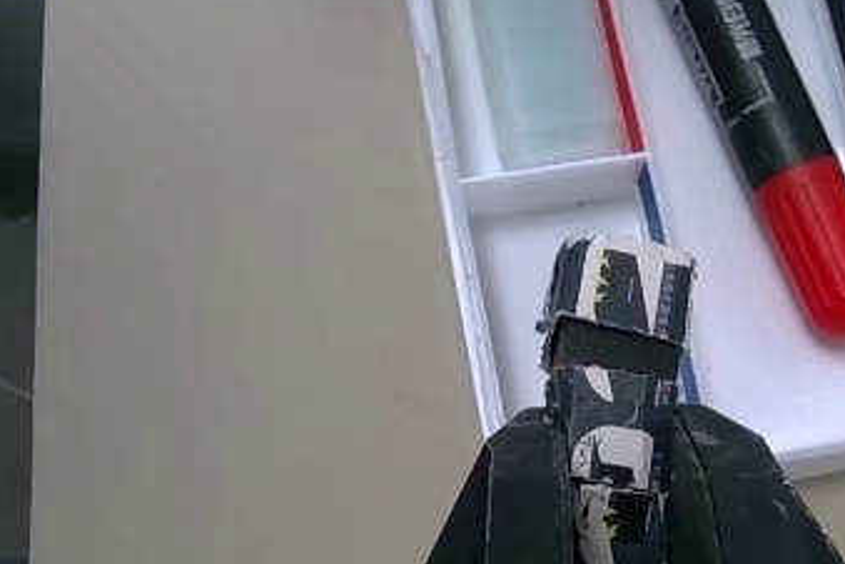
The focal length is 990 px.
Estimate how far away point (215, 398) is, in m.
0.183
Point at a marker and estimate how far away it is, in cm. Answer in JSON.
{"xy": [744, 68], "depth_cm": 18.6}
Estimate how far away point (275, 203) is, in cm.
19.3
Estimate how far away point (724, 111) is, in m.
0.189
